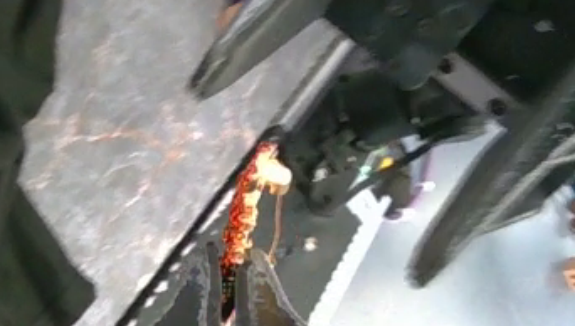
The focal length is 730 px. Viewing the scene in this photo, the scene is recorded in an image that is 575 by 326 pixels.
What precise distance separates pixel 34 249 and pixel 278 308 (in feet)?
0.994

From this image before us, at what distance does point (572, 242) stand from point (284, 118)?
0.512 metres

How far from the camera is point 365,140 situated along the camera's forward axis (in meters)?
0.598

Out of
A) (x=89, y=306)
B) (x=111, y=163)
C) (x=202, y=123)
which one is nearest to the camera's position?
(x=89, y=306)

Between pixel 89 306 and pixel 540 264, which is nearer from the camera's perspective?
pixel 89 306

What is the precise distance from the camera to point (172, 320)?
100 mm

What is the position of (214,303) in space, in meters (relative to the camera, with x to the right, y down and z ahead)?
(-0.011, 0.021, 0.108)

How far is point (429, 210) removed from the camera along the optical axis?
2.253ft

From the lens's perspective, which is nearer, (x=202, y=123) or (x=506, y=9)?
(x=506, y=9)

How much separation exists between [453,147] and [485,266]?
124 millimetres

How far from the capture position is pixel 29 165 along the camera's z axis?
0.394m

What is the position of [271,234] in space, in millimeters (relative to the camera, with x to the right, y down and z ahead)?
(-13, 51, 521)

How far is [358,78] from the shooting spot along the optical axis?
0.596 meters

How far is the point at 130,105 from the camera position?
456mm

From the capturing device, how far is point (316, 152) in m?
0.570

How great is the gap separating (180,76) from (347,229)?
0.189 meters

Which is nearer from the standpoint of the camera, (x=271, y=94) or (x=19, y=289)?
(x=19, y=289)

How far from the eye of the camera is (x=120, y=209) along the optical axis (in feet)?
1.422

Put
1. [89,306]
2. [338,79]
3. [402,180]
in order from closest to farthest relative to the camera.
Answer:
1. [89,306]
2. [338,79]
3. [402,180]

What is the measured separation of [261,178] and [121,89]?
32.7 centimetres

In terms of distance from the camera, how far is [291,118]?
22.43 inches

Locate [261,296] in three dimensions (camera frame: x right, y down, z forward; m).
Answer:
(-0.004, 0.020, 0.110)

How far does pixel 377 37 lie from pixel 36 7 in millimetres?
251
